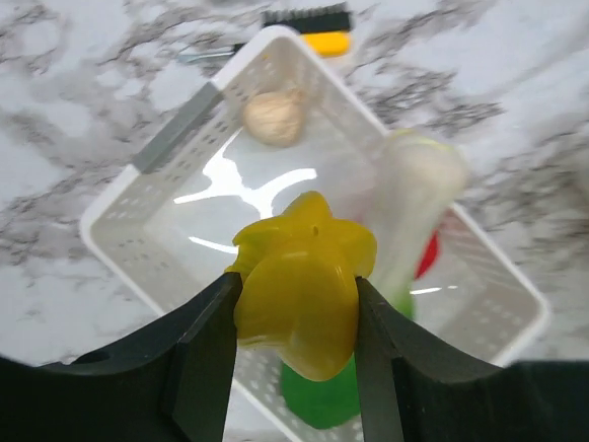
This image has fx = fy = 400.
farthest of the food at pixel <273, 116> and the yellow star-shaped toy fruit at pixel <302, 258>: the food
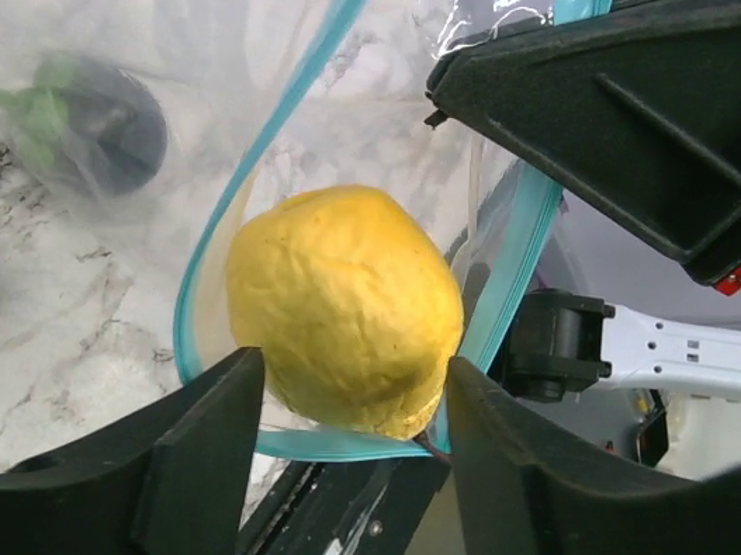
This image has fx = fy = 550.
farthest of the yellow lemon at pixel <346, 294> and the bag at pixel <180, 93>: the bag
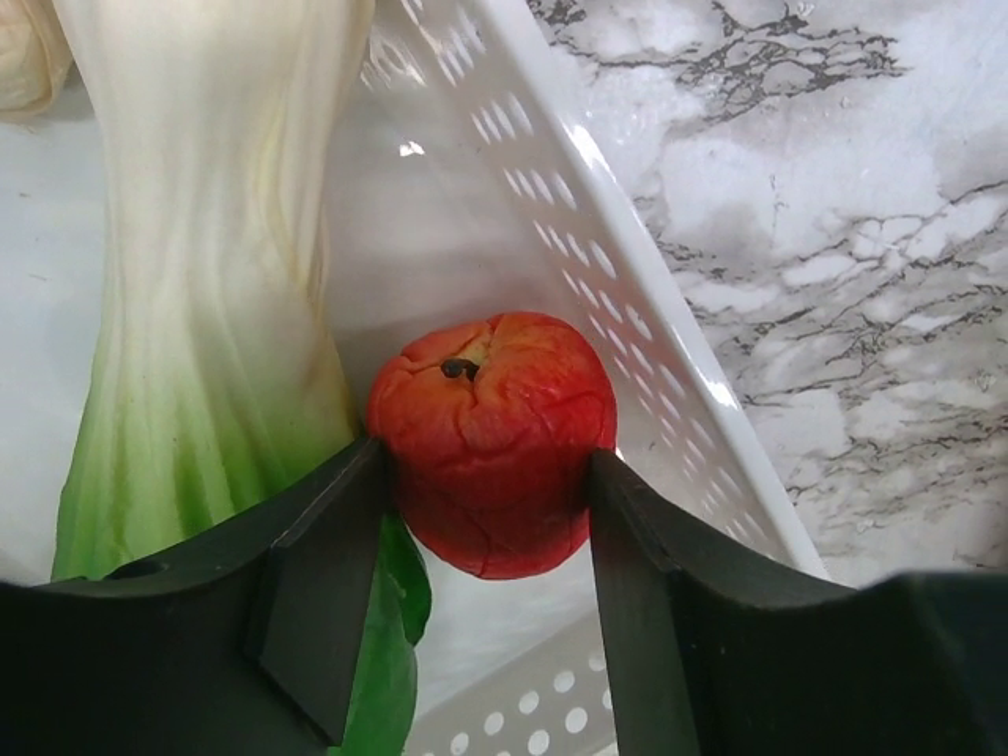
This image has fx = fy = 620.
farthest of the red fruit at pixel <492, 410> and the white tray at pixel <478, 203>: the white tray
